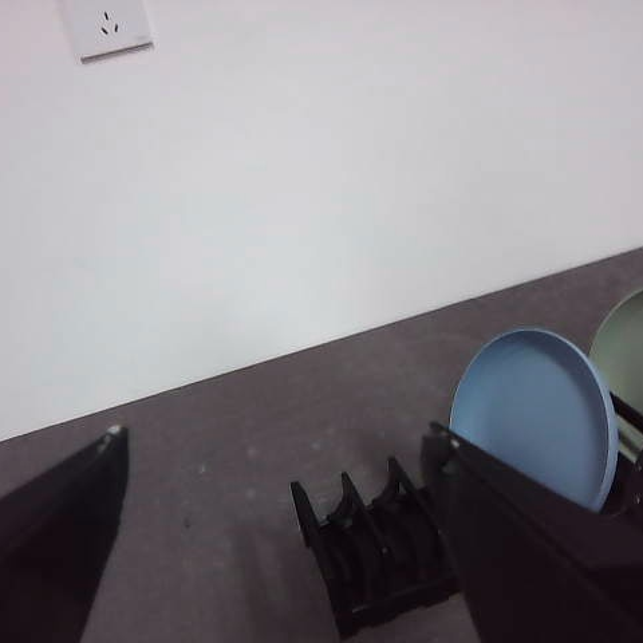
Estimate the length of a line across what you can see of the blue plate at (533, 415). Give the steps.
True span ≈ 16.6 cm
Edge pixels: (470, 363), (619, 449)
Apparent span = √((619 - 470)² + (449 - 363)²) = 172 px
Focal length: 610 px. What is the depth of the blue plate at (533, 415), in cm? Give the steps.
Depth = focal length × true span / apparent span = 610 × 16.6 / 172 = 58.9 cm
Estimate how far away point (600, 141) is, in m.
0.932
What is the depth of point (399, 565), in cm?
56.0
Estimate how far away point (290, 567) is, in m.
0.605
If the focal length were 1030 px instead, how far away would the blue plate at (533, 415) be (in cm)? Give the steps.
Depth = focal length × true span / apparent span = 1030 × 16.6 / 172 = 99.4 cm
